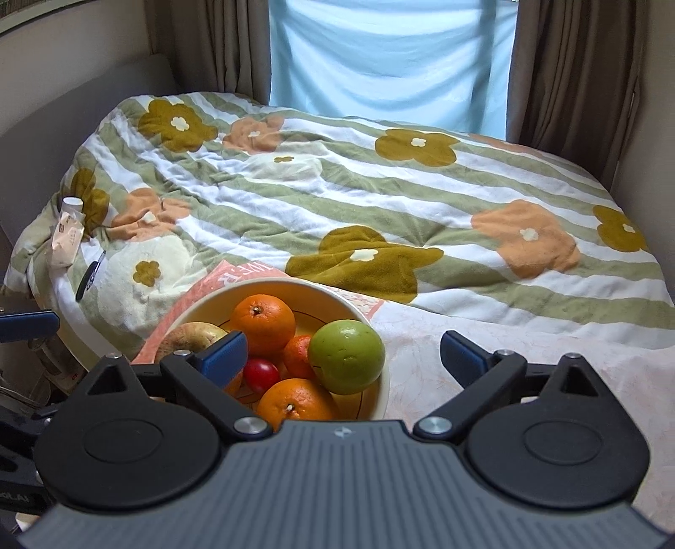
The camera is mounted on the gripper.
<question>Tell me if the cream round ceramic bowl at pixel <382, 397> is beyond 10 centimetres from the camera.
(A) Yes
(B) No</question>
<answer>A</answer>
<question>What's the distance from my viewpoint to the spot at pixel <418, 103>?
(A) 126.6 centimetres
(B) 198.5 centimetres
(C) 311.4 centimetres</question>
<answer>A</answer>
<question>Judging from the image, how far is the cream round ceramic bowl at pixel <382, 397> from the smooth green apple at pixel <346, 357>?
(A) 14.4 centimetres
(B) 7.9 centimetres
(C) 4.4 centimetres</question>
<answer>C</answer>
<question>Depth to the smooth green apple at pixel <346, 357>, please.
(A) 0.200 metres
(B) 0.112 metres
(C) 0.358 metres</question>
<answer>A</answer>
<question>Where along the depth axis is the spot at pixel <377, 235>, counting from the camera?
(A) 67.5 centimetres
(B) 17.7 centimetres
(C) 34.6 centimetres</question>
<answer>A</answer>
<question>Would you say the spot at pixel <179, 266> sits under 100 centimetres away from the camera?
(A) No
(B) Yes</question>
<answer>B</answer>
